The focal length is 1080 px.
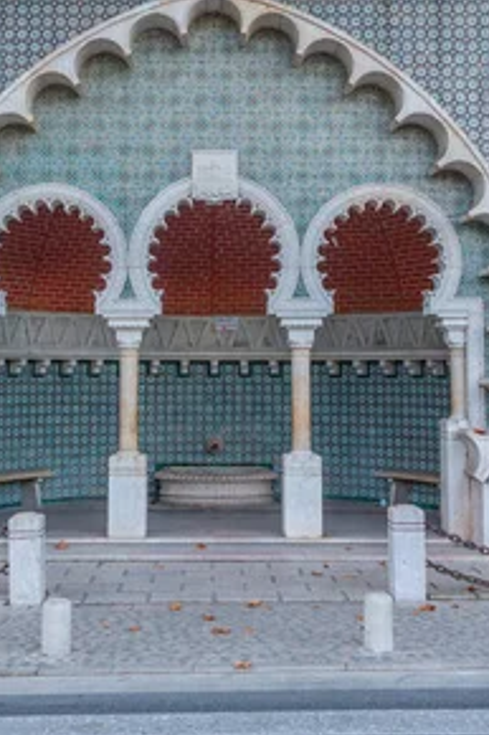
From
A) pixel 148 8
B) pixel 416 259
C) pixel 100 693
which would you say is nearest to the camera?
pixel 100 693

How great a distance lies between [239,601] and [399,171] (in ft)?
15.0

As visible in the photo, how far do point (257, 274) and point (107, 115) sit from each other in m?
4.13

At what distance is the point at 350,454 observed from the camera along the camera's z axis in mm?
14244

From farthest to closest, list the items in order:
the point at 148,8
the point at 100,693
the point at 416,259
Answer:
the point at 416,259 → the point at 148,8 → the point at 100,693

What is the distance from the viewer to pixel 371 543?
10.8 m

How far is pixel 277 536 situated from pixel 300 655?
401 cm

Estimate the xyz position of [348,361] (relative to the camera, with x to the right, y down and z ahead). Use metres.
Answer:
(1.33, -0.09, 14.04)

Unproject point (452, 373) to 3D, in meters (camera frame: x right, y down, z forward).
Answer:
(2.04, 0.05, 10.77)

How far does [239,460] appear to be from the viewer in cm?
1466

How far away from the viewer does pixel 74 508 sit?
537 inches

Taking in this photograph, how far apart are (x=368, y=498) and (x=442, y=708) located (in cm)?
791

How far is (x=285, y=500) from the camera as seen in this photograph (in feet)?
35.9

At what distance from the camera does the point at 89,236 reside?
513 inches

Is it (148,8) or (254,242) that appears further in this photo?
(254,242)

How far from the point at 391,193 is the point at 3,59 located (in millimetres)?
4033

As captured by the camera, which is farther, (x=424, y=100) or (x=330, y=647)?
(x=424, y=100)

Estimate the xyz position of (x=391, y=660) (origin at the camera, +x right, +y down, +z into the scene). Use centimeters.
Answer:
(94, 187, 714)

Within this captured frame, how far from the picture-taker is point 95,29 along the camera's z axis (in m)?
10.2

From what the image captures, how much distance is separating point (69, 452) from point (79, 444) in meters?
0.18

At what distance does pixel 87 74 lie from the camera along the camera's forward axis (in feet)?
34.7

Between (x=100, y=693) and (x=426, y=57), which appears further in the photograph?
(x=426, y=57)

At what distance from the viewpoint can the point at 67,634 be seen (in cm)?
717
